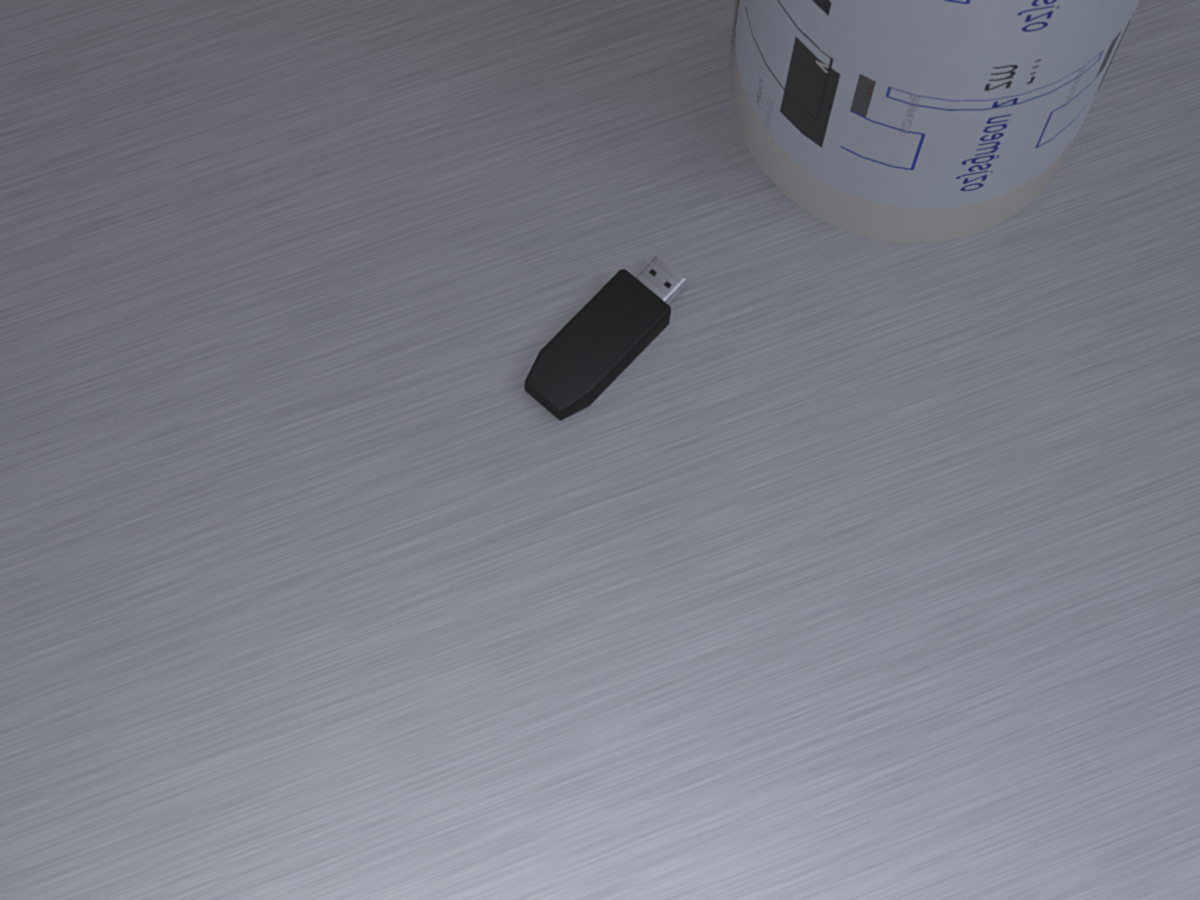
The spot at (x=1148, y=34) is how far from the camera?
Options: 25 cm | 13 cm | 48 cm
48 cm
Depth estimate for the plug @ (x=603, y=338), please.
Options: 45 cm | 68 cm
45 cm
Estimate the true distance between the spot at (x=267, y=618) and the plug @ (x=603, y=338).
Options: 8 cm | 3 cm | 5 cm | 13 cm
8 cm
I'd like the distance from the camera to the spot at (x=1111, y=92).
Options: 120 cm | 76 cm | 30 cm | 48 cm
48 cm
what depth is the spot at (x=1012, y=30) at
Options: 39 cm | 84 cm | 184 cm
39 cm
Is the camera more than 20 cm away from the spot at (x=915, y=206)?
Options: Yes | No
Yes
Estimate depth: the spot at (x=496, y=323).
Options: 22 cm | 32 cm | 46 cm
46 cm
